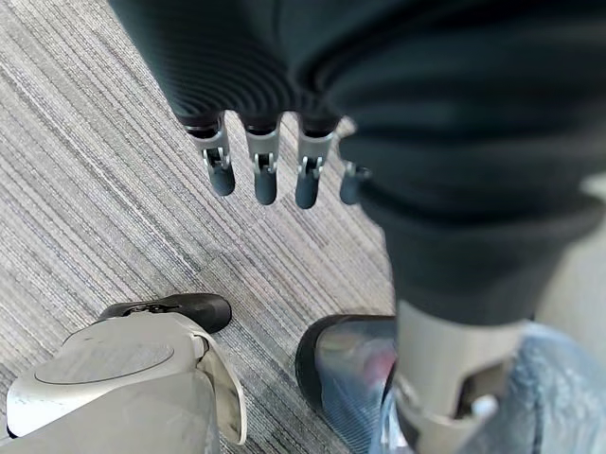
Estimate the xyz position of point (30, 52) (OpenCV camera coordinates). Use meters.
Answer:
(-0.405, -0.280, 0.422)

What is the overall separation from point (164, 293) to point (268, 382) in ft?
0.70

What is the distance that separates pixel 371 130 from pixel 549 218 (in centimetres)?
3.9

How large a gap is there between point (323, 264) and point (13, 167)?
1.553 feet

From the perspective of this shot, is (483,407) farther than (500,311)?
Yes

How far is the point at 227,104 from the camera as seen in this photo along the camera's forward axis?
0.316ft

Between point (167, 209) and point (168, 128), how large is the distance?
0.427 feet

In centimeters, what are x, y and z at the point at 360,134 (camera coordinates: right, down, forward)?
(1.2, -2.6, 7.0)

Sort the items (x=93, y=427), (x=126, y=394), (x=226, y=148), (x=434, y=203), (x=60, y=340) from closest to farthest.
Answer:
(x=434, y=203) → (x=93, y=427) → (x=126, y=394) → (x=226, y=148) → (x=60, y=340)

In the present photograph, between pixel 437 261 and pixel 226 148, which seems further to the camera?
pixel 226 148

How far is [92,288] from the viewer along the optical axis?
42.8 cm

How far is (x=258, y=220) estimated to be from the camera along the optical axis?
493 millimetres

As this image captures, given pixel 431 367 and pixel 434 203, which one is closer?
pixel 434 203

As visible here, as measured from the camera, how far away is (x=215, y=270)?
0.47 meters

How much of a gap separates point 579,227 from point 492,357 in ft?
0.14

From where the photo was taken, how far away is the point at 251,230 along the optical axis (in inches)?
19.23

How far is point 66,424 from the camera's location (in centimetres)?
8.7

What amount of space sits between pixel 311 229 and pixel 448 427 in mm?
423

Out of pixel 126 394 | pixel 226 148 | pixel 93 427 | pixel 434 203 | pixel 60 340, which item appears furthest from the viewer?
pixel 60 340

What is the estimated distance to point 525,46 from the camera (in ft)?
0.14

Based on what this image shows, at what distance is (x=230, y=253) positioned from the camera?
0.48m

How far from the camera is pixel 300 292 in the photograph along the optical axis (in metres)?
0.50

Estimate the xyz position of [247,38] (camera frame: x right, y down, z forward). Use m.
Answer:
(-0.014, -0.045, 0.065)
